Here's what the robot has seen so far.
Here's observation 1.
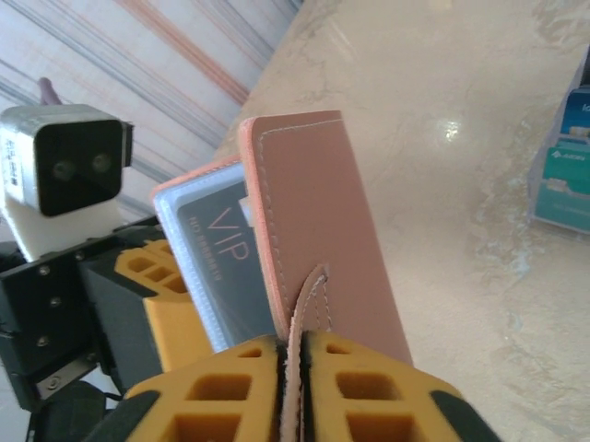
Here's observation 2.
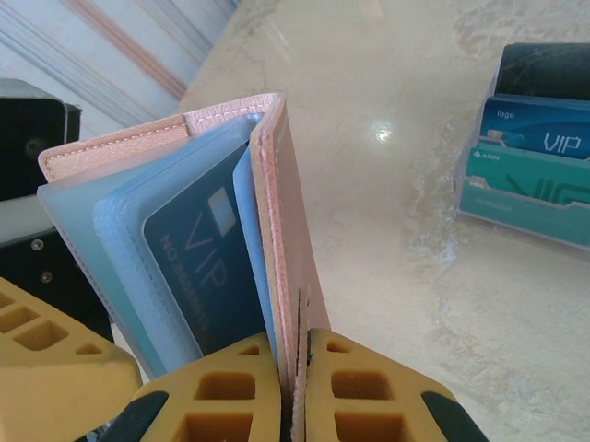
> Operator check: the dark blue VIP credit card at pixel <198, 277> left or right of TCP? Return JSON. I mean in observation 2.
{"estimate": "left"}
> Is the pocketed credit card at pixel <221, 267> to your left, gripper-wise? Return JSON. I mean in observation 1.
{"estimate": true}
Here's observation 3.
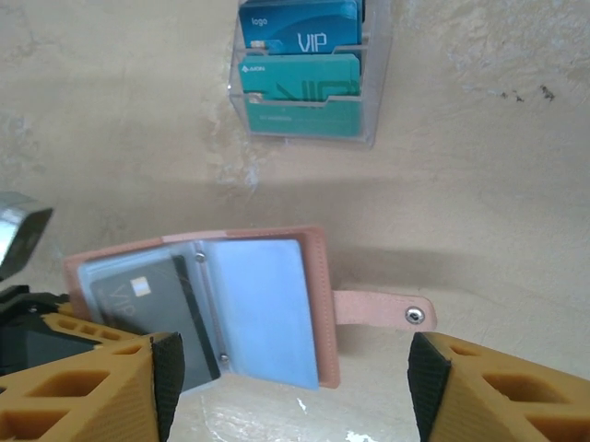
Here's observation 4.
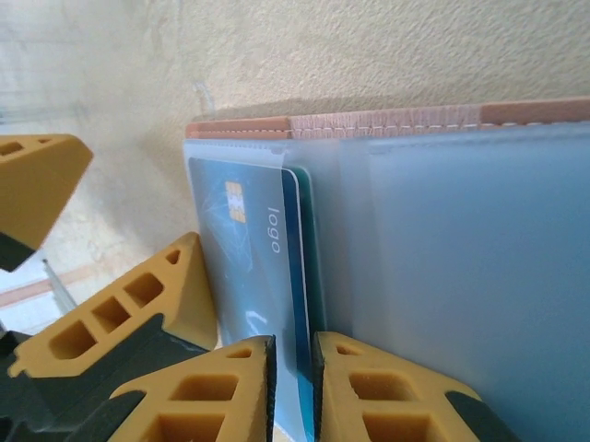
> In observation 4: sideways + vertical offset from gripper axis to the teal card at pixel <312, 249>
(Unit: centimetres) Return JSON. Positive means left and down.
{"left_cm": -0.4, "down_cm": -2.8}
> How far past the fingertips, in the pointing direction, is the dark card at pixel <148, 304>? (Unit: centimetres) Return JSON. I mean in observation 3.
{"estimate_cm": 9.9}
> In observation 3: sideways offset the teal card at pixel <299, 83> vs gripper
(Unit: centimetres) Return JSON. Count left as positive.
{"left_cm": -0.2}
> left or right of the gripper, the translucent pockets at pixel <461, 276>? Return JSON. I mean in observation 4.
{"estimate": "right"}
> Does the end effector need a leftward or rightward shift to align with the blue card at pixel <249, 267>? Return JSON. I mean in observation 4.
{"estimate": "left"}
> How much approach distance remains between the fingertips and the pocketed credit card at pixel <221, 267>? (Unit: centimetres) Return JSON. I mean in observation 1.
{"estimate_cm": 2.8}
